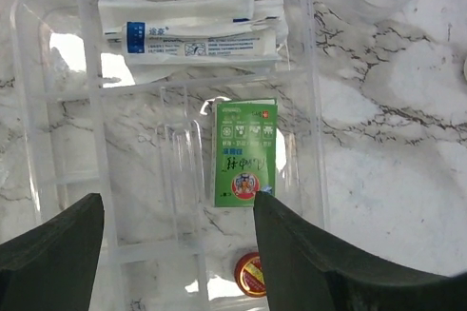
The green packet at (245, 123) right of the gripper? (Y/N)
Y

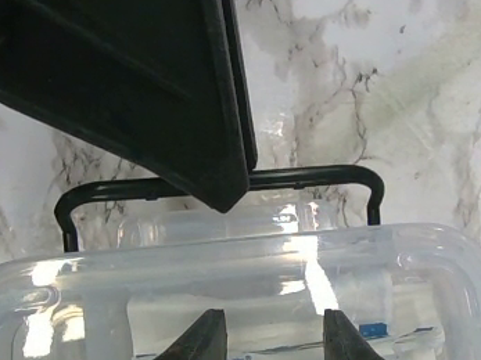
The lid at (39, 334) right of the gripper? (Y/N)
N

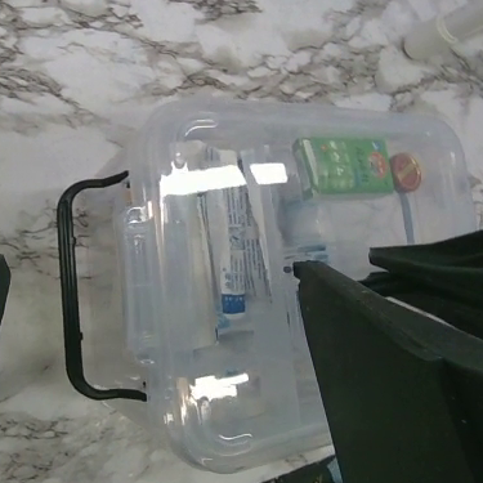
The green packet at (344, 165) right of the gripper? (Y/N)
Y

